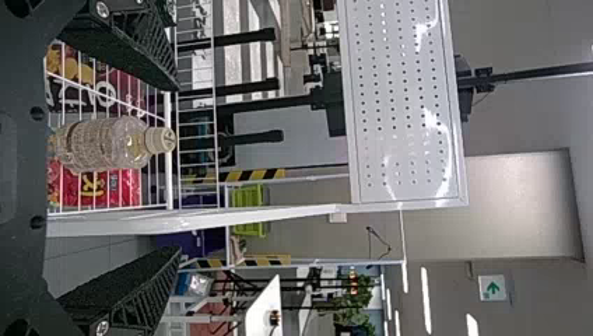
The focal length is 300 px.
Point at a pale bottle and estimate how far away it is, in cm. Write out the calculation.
Position in the image: (111, 143)
Opposite edges: (109, 118), (114, 168)
Span in pixels = sqrt((114 - 109)**2 + (168 - 118)**2) = 50 px
Actual span ~ 5.6 cm
Depth = focal length * actual span / span in pixels = 300 * 5.6 / 50 = 33.6 cm
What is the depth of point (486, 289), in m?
2.55
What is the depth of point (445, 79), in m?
0.53
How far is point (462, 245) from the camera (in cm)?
183.0
